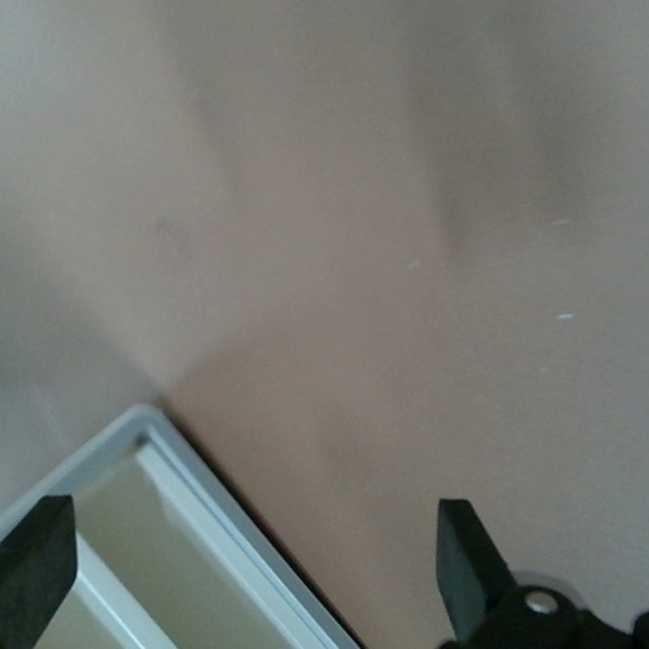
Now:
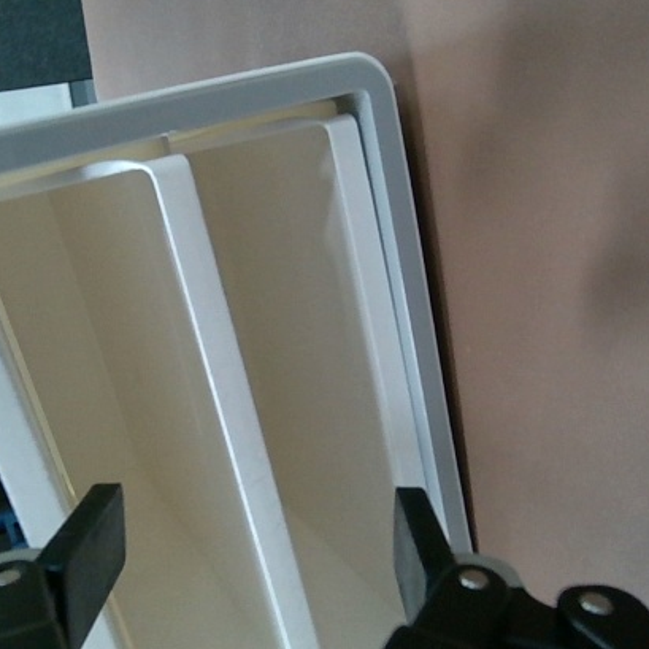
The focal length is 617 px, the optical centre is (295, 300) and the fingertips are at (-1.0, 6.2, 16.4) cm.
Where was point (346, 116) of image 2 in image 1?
[145, 444]
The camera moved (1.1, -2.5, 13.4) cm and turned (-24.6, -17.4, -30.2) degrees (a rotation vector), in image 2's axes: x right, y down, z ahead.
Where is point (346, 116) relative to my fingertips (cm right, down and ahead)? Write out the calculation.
Match in image 1: (145, 444)
Lens distortion: small, but the shift is too small to rely on once the turn is undone
Depth by eye ~ 21.5 cm
Right of the camera = (x - centre x) * depth / focal length = (346 - 295) * 21.5 / 617 = 1.8 cm
Down from the camera = (y - centre y) * depth / focal length = (116 - 300) * 21.5 / 617 = -6.4 cm
Offset = (right, down, depth) - fingertips = (1.8, -6.4, 21.5) - (-1.0, 6.2, 16.4) = (2.8, -12.6, 5.1) cm
Between the fingers? no
